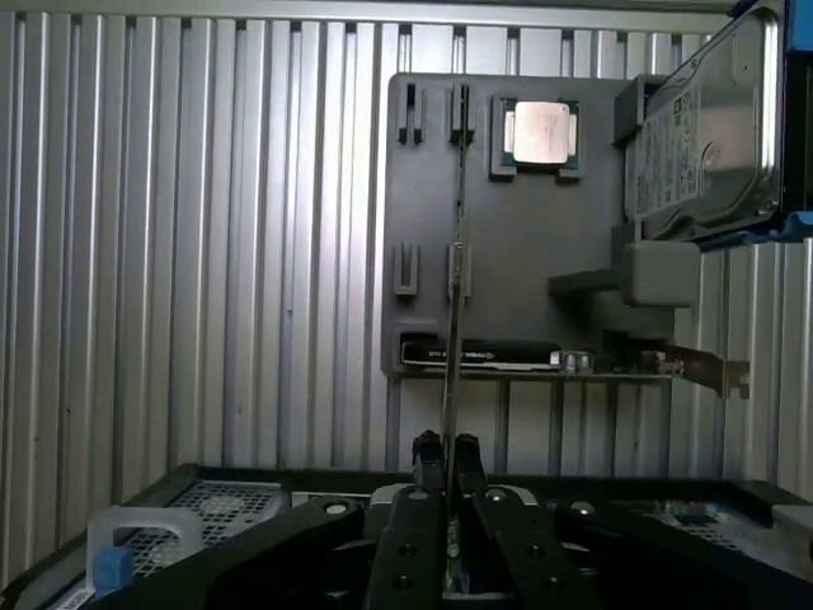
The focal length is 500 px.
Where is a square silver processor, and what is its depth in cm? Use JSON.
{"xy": [543, 139], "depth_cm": 33.6}
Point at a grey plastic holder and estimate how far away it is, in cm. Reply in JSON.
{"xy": [182, 521], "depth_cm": 22.8}
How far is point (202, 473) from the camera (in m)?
0.352
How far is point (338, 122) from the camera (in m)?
0.361
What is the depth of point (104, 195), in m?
0.358
